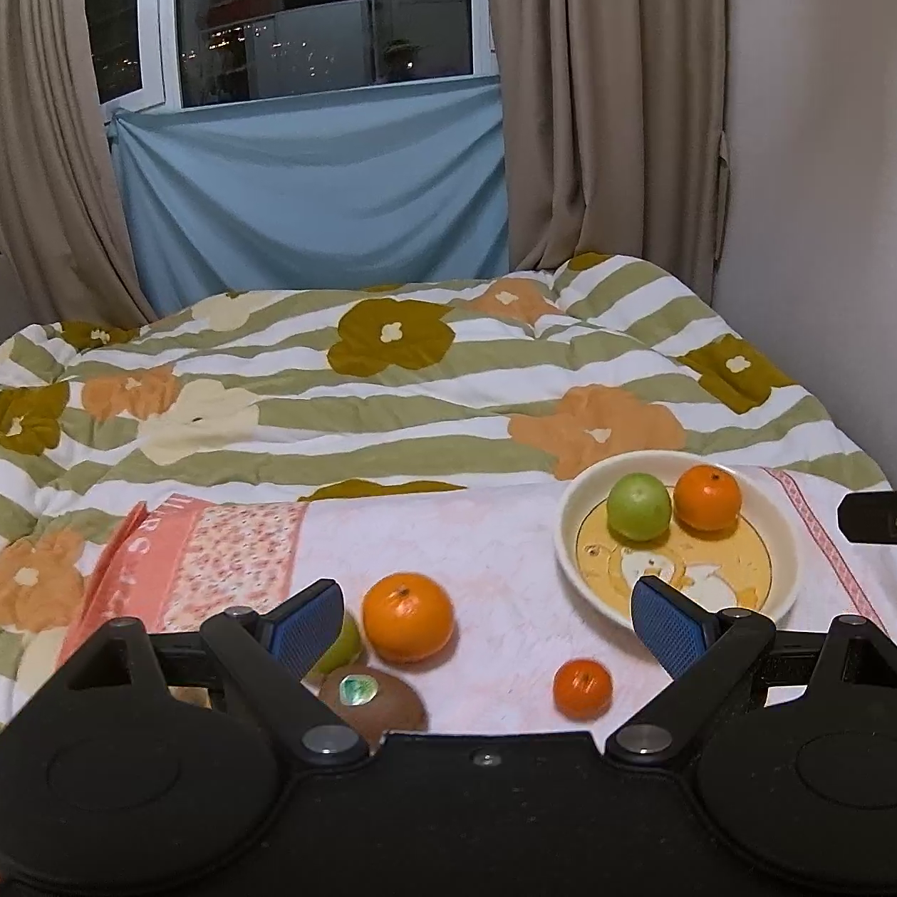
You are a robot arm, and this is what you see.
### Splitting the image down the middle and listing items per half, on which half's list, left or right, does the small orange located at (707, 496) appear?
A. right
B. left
A

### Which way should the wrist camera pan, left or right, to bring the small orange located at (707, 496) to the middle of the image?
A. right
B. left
A

